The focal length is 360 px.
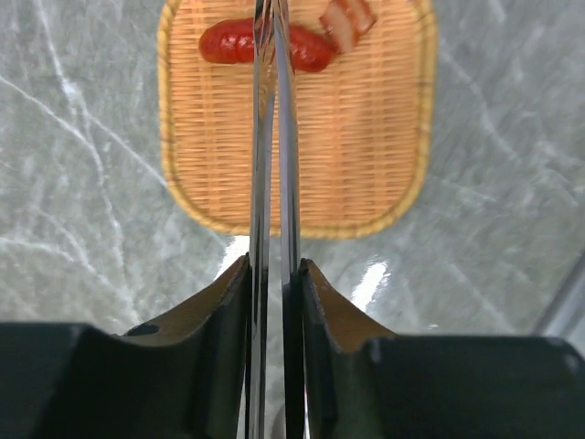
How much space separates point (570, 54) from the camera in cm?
25.7

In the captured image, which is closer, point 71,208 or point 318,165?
point 318,165

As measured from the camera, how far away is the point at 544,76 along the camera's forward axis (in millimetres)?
261

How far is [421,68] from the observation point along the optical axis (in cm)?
24.8

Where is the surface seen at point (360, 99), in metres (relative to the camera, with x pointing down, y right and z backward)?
(-0.091, 0.052, -0.265)

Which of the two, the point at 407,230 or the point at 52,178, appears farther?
the point at 52,178

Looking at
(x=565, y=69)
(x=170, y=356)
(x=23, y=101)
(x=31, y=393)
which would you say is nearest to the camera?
(x=31, y=393)

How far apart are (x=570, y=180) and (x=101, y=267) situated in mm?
395

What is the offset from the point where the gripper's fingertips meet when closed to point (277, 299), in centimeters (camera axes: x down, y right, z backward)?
(5.0, -0.6, -16.4)

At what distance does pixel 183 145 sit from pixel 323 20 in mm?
137

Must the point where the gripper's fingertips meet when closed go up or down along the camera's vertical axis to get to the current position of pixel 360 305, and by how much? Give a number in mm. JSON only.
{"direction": "down", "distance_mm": 53}

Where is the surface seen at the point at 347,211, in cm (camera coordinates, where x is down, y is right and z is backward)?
(-0.8, 4.3, -27.3)

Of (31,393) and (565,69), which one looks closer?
(31,393)

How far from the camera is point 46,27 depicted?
0.949 ft

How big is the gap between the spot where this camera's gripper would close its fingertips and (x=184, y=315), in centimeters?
6.7

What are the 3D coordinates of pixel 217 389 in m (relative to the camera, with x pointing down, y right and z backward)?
(0.039, -0.017, -0.082)

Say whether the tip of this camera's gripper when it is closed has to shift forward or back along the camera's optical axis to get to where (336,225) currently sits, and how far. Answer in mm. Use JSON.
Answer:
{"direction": "forward", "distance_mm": 123}

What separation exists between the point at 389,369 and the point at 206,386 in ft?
0.172

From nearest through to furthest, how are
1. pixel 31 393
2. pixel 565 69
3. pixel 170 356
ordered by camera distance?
1. pixel 31 393
2. pixel 170 356
3. pixel 565 69

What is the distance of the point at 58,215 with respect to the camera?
1.035ft

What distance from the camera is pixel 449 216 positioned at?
0.284 m

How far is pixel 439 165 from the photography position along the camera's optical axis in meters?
0.278

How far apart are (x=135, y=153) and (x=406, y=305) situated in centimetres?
26.1

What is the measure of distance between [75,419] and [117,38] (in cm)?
32.3

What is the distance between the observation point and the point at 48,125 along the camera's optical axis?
30.3 cm

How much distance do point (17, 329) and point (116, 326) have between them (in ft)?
1.099

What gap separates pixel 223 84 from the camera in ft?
0.892
